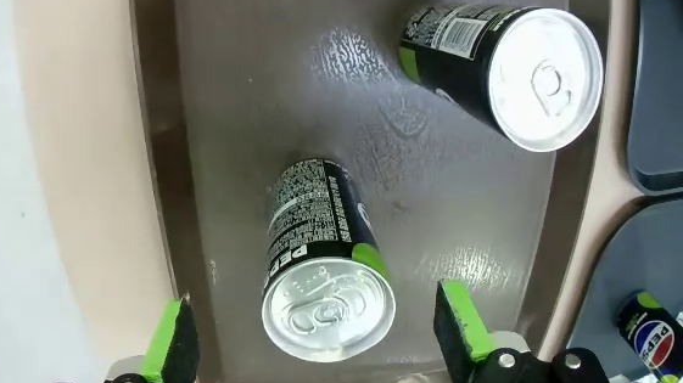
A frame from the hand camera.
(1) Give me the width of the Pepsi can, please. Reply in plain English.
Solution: 48 millimetres, roughly.
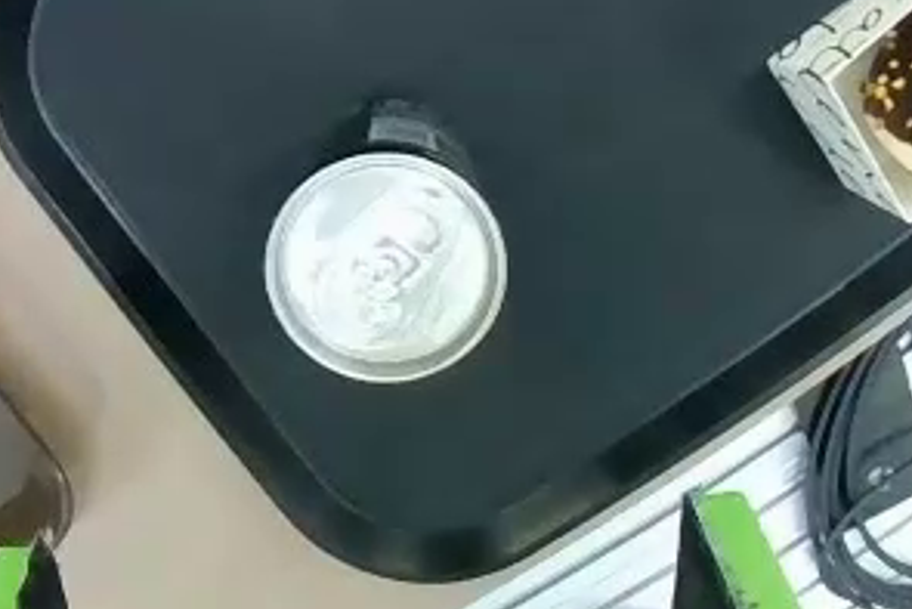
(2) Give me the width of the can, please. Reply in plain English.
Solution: 55 millimetres, roughly.
